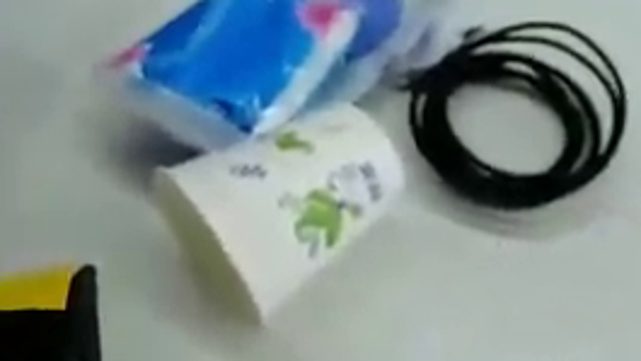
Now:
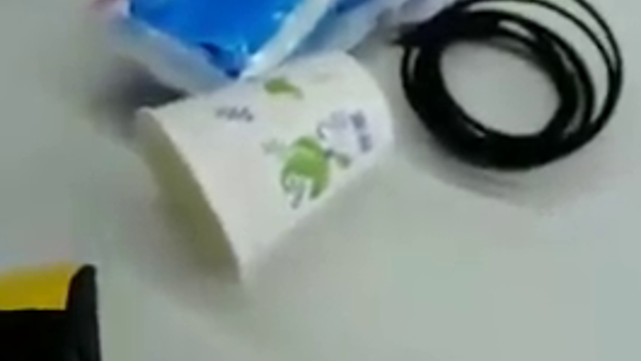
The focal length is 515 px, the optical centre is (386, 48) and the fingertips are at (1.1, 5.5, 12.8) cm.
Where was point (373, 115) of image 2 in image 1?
[382, 164]
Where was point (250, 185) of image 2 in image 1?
[267, 239]
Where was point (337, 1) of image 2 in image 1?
[344, 51]
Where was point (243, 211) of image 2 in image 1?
[261, 264]
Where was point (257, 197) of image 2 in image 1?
[274, 250]
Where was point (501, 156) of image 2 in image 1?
[510, 195]
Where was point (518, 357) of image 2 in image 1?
out of view
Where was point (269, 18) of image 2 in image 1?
[279, 71]
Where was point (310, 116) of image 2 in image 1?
[321, 169]
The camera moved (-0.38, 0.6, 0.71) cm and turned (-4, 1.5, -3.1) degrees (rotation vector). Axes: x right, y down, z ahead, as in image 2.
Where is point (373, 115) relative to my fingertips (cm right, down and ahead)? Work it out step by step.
In image 1: (382, 164)
Lens distortion: too large to triangulate
Depth: about 18.8 cm
Right of the camera = (x - centre x) * depth / focal length = (373 - 386) * 18.8 / 515 = -0.5 cm
Down from the camera = (y - centre y) * depth / focal length = (115 - 48) * 18.8 / 515 = 2.4 cm
Offset = (right, down, depth) - fingertips = (-0.5, 2.4, 18.8) - (1.1, 5.5, 12.8) = (-1.6, -3.1, 6.0) cm
Is that point where the fingertips would close? no
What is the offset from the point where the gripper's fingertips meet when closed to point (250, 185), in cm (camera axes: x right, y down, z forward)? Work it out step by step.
In image 1: (267, 239)
Lens distortion: too large to triangulate
Depth: about 14.9 cm
Right of the camera: about -4.2 cm
Down from the camera: about 4.2 cm
Offset = (right, down, depth) - fingertips = (-4.2, 4.2, 14.9) - (1.1, 5.5, 12.8) = (-5.3, -1.3, 2.1) cm
Is that point where the fingertips would close? no
